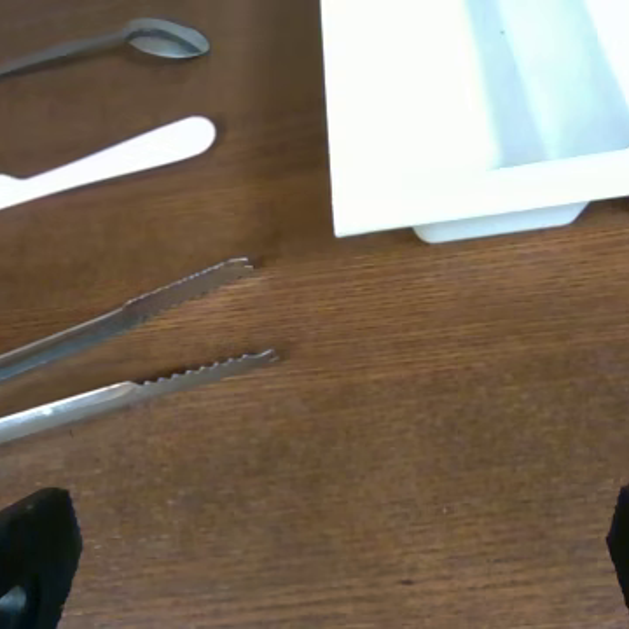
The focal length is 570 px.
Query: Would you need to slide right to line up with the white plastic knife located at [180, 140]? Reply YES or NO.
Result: NO
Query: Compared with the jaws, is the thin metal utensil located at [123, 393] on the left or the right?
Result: left
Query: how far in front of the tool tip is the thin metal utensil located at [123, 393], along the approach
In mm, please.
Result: 99 millimeters
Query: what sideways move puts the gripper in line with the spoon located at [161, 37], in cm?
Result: left 9.6 centimeters
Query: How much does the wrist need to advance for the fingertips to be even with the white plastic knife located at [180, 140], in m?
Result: 0.193 meters
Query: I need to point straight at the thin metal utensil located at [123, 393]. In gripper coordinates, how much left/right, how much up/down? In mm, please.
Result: left 80 millimeters, then down 42 millimeters
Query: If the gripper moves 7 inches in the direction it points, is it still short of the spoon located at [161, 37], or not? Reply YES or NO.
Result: YES
